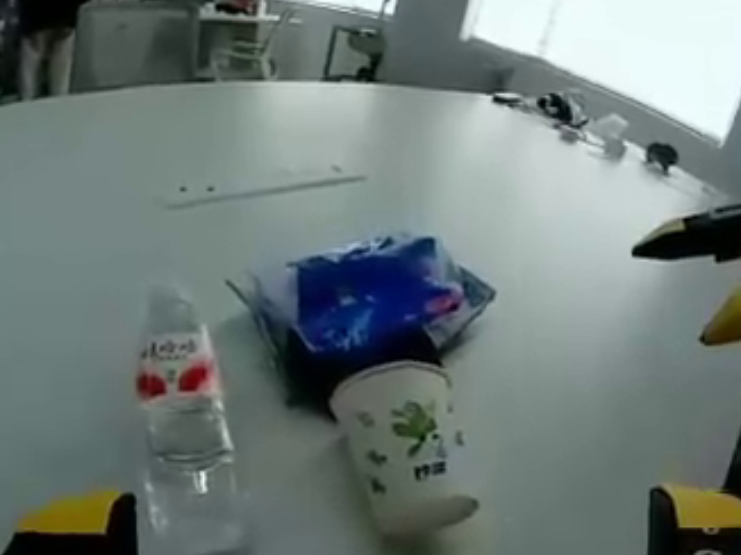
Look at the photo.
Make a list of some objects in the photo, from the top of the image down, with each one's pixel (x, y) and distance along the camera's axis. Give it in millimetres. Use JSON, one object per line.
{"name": "white office chair", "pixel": [123, 44], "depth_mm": 1269}
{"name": "white office chair", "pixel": [255, 58], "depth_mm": 2523}
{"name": "blue plastic package", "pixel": [326, 317], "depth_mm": 324}
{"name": "white paper cup", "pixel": [403, 435], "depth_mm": 235}

